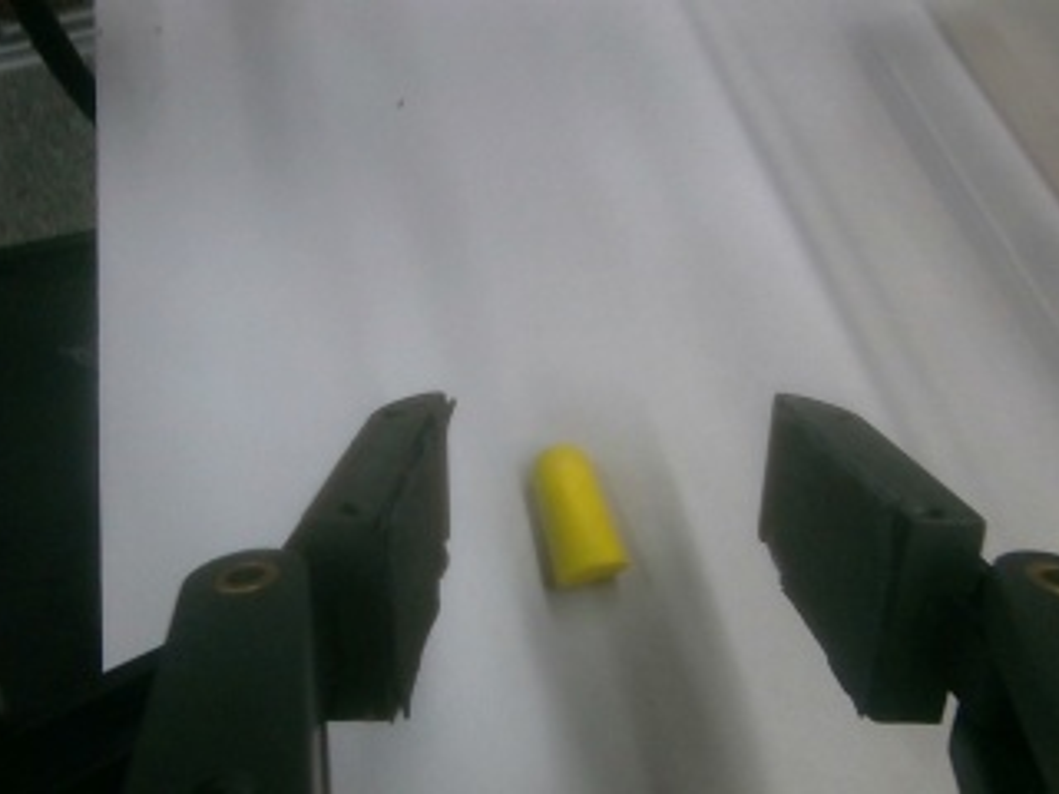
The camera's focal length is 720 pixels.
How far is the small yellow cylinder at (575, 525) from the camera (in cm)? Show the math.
True size ~ 2.5 cm
Endpoints: (555, 444), (589, 582)
Apparent size = sqrt((589 - 555)**2 + (582 - 444)**2) = 142 px
Depth = focal length * true size / apparent size = 720 * 2.5 / 142 = 12.7 cm
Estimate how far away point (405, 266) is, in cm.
15.5
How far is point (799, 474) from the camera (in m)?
0.09
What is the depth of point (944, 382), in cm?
14.4
